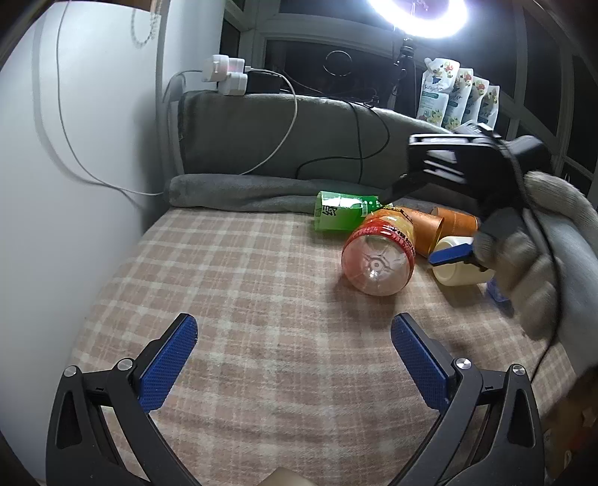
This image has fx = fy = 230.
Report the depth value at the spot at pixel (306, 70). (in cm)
Roughly 86.3 centimeters.
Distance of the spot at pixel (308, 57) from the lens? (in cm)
The depth is 81.9 centimeters.
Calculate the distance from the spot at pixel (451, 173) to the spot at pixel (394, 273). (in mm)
My estimate is 120 millimeters.
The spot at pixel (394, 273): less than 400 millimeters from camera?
Yes
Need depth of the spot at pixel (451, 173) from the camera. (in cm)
14.7 centimeters from the camera.
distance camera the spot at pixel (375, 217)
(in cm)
26.7 centimeters, roughly.
